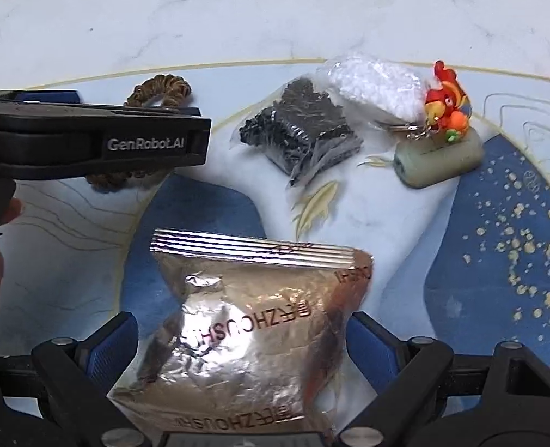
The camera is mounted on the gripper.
What is the distance between the camera and pixel <21, 294>?
Answer: 18.9 centimetres
How far does the camera sit from pixel <237, 194>?
Answer: 20.5 centimetres
Estimate the camera's range to pixel <198, 125>.
Answer: 15.2 centimetres
From the camera's point of view, is pixel <335, 349> or pixel <5, 151> farther away?
Answer: Pixel <335, 349>
Compute the depth of pixel <333, 78> in camera coordinates.
Answer: 19.8 centimetres
How far off is pixel <259, 385> from whoever took this picture?
Answer: 13.5 centimetres
Not the pixel distance, the real one: how far is pixel <237, 194> from pixel <259, 385>?
Answer: 10.1 centimetres
